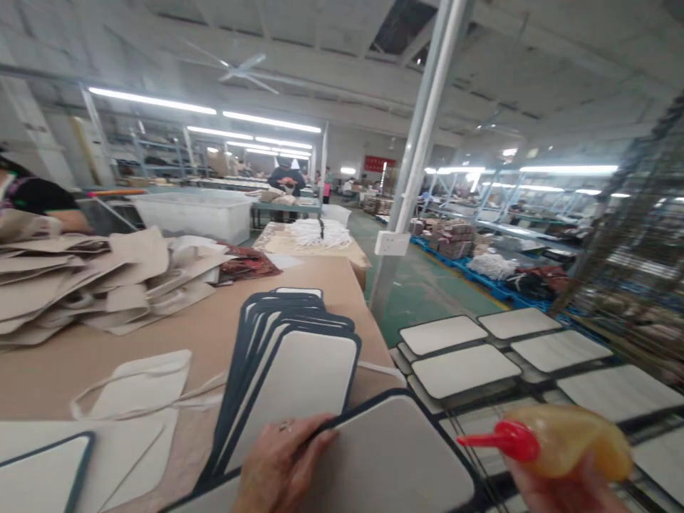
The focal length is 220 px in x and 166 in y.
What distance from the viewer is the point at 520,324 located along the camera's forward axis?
31.32 inches

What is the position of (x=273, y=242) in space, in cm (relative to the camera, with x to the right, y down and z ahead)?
(-45.7, -12.2, 161.1)

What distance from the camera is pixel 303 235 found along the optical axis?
1.67 metres

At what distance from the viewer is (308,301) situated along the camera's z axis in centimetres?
52.4

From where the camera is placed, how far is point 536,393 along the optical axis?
1.854 ft

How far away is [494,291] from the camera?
2.50 meters

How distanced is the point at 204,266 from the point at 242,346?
0.59 meters

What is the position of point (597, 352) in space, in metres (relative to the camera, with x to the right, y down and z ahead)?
(0.862, 0.435, 0.637)

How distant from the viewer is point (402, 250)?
61.5 cm

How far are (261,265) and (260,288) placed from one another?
21.5 centimetres

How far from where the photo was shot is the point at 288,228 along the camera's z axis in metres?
1.88

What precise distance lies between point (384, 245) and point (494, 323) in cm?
65.9

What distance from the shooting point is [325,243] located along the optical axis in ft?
5.44

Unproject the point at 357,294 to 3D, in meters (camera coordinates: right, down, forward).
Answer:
(0.063, 0.202, 0.881)

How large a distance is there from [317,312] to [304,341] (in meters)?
0.09

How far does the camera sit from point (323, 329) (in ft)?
1.42
